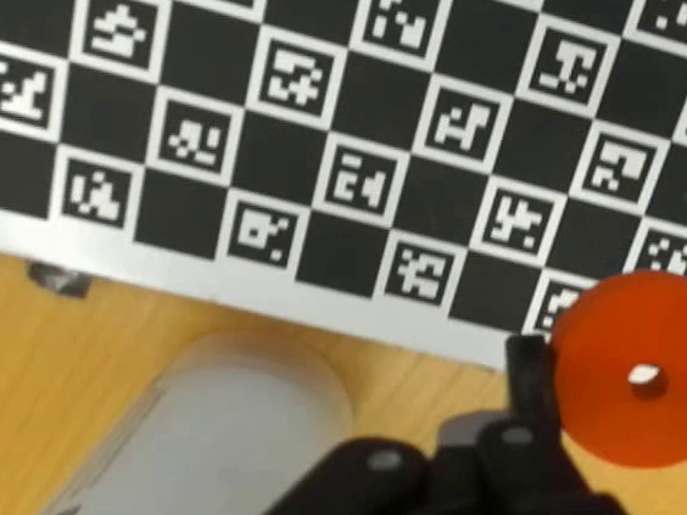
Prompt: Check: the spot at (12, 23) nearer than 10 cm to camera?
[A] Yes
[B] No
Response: [B] No

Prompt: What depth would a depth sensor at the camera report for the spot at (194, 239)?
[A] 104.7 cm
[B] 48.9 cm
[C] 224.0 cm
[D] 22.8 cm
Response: [D] 22.8 cm

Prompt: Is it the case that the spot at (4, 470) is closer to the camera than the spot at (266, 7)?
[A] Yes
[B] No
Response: [B] No

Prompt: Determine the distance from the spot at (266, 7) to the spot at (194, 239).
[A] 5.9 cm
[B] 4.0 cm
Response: [A] 5.9 cm

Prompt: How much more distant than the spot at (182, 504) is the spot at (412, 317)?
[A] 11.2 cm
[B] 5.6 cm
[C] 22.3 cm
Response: [B] 5.6 cm

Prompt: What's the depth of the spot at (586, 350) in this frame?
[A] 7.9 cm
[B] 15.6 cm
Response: [B] 15.6 cm

